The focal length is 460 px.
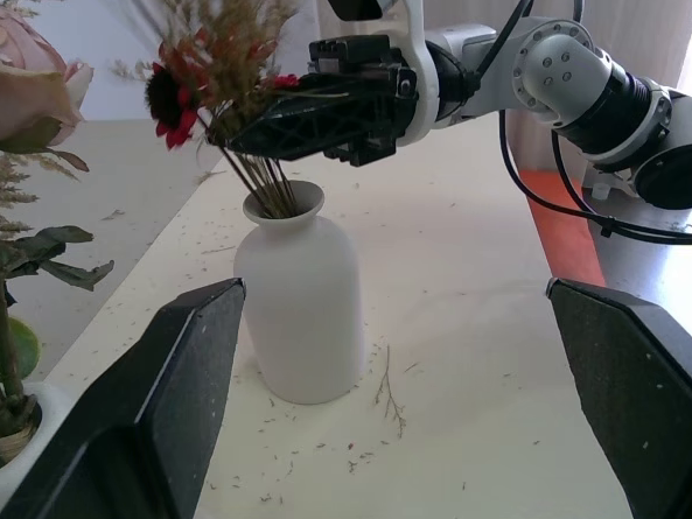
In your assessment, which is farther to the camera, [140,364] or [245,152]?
[245,152]

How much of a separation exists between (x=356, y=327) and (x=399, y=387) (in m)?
0.057

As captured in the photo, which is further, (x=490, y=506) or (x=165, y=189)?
(x=165, y=189)

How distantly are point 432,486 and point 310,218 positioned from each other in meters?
0.166

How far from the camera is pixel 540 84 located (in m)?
0.292

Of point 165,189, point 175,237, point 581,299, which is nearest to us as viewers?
point 581,299

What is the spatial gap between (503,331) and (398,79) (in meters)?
0.206

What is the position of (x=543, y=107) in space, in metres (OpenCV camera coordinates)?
(0.134, -0.103, 0.310)

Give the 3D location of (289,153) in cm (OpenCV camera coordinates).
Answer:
(-2.7, -5.2, 22.7)

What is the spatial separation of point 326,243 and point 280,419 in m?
0.129

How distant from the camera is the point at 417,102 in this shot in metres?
0.255

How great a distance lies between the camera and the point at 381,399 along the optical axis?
1.013 feet

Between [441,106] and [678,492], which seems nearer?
[678,492]

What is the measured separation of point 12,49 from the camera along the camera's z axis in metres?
0.120

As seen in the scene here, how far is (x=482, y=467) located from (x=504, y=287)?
166 mm

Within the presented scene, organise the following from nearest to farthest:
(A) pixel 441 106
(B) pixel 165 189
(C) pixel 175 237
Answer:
(A) pixel 441 106 < (C) pixel 175 237 < (B) pixel 165 189

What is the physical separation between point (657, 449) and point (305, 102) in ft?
0.646

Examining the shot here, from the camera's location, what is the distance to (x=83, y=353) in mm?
365

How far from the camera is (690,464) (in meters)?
0.060

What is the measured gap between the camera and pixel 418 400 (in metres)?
0.306

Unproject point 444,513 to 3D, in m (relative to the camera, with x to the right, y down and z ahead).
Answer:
(0.053, 0.139, 0.247)

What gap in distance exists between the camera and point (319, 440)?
0.289m

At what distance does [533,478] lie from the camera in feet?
0.844
